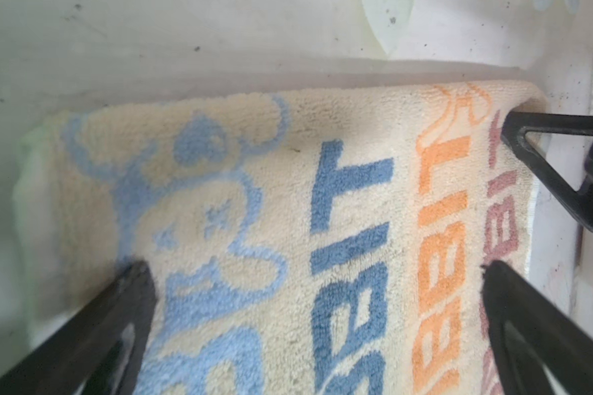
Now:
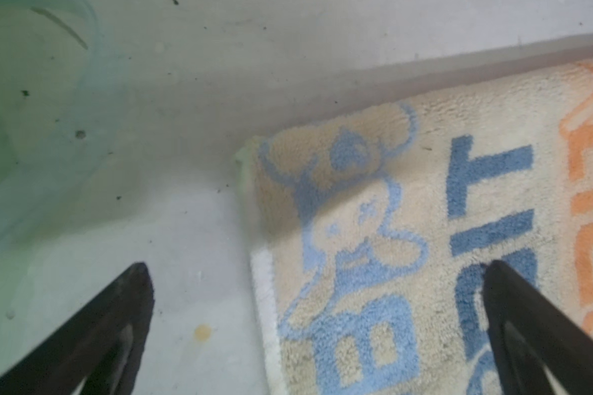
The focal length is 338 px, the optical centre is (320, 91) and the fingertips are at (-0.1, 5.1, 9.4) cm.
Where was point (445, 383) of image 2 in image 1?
out of view
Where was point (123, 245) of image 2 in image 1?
out of view
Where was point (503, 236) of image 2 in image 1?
[361, 250]
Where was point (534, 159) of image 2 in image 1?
[393, 172]
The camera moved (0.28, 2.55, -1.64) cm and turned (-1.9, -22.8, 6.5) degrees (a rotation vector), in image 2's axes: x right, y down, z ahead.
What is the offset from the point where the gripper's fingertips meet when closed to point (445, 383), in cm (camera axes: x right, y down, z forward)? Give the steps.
In image 1: out of view, so can't triangulate
Estimated depth ≈ 14.3 cm
Right of the camera ≈ 5.3 cm
Down from the camera ≈ 11.6 cm
Offset = (right, down, depth) - fingertips = (5.3, 11.6, 14.3) - (-0.1, 5.1, 9.4) = (5.4, 6.5, 4.9) cm
Between the fingers? no
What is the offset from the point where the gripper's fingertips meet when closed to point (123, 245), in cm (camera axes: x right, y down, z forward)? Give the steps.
In image 1: out of view, so can't triangulate
Estimated depth ≈ 11.5 cm
Right of the camera ≈ -6.7 cm
Down from the camera ≈ 4.9 cm
Offset = (right, down, depth) - fingertips = (-6.7, 4.9, 11.5) - (-0.1, 5.1, 9.4) = (-6.6, -0.2, 2.1) cm
Between the fingers? no
